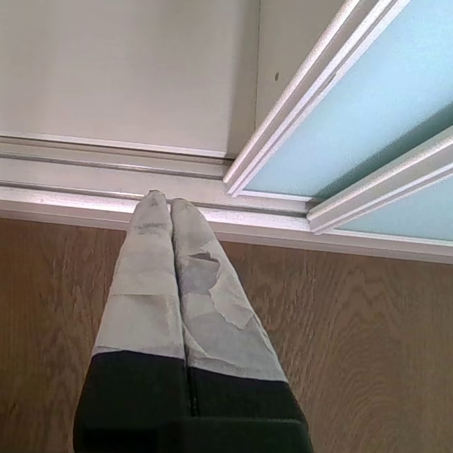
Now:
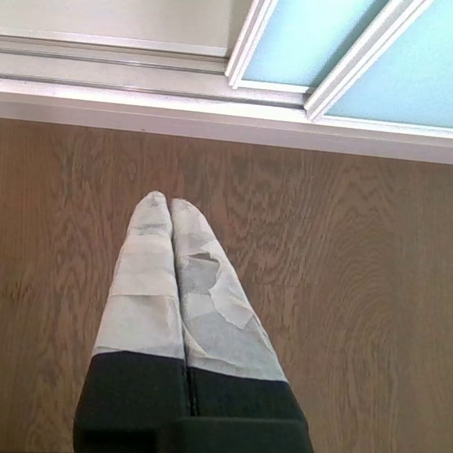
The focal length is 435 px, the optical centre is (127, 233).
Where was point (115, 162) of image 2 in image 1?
[108, 266]
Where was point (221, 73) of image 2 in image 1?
[220, 178]
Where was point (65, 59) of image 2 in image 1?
[55, 164]
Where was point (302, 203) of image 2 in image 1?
[304, 310]
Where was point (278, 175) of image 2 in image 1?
[279, 279]
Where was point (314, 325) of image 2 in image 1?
[316, 443]
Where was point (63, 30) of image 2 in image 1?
[53, 132]
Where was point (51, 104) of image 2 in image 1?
[39, 209]
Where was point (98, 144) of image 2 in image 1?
[90, 246]
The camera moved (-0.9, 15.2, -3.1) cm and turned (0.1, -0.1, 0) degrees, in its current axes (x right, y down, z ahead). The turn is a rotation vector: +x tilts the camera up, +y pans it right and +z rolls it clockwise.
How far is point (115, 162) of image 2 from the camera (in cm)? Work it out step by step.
Match in image 1: (108, 266)
Lens distortion: small
Corrected for the turn = (108, 266) rotated by (-0.1, 0.1, 0) degrees = (109, 267)
Parallax in y = 267 - 162 = 105 px
Pixels from centre = 267 - 233 = 34 px
Depth = (focal length * move down - pixels from centre * move ahead) / parallax = (435 * 15.2 - 34 * (-3.1)) / 105 = (6612 - (-105.4)) / 105 = 6717.4 / 105 = 64.0 cm
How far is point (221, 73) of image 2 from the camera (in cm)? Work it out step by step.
Match in image 1: (220, 178)
Lens distortion: small
Corrected for the turn = (220, 178) rotated by (-0.1, 0.1, 0) degrees = (221, 179)
Parallax in y = 179 - 73 = 106 px
Pixels from centre = 179 - 233 = -54 px
Depth = (focal length * move down - pixels from centre * move ahead) / parallax = (435 * 15.2 - (-54) * (-3.1)) / 106 = (6612 - 167.4) / 106 = 6444.6 / 106 = 60.8 cm
